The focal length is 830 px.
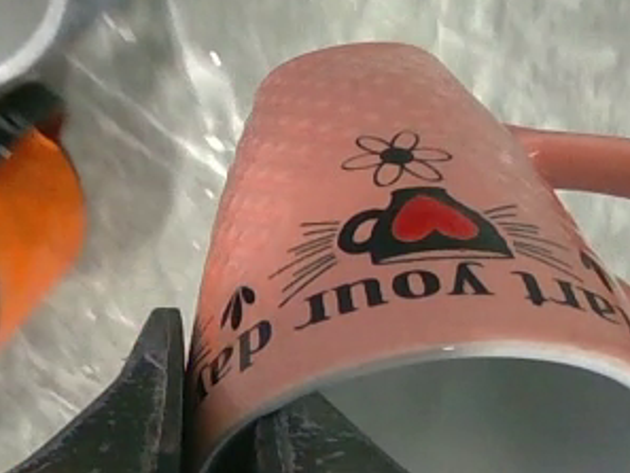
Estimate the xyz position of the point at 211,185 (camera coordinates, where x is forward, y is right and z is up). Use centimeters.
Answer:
(32.1, -4.1, 2.0)

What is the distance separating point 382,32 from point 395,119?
0.170 m

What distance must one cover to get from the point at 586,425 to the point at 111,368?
0.847 feet

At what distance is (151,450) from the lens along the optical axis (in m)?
0.088

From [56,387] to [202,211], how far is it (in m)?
0.112

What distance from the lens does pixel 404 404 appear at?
6.08 inches

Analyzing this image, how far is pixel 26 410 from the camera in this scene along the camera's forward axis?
37.0 cm

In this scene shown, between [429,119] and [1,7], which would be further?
[1,7]

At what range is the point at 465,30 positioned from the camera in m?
0.290

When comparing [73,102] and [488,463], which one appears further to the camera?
[73,102]

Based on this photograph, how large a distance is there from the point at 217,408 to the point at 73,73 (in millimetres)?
238

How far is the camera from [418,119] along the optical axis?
0.436 ft

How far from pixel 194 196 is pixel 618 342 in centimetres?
23.7

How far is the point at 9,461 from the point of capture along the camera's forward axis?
1.251ft

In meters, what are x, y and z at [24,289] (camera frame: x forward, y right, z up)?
(0.275, -0.099, -0.018)

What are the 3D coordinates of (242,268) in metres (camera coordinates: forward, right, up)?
(0.119, -0.010, -0.005)

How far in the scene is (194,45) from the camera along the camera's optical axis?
30.3 centimetres

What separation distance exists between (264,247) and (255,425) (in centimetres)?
2.6

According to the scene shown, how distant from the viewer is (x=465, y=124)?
0.136 m

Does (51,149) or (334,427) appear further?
(51,149)

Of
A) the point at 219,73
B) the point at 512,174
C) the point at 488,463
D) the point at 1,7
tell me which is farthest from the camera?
the point at 219,73

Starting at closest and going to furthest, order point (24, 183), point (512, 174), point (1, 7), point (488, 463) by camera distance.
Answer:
point (512, 174), point (488, 463), point (1, 7), point (24, 183)

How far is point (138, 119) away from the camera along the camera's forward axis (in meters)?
0.316
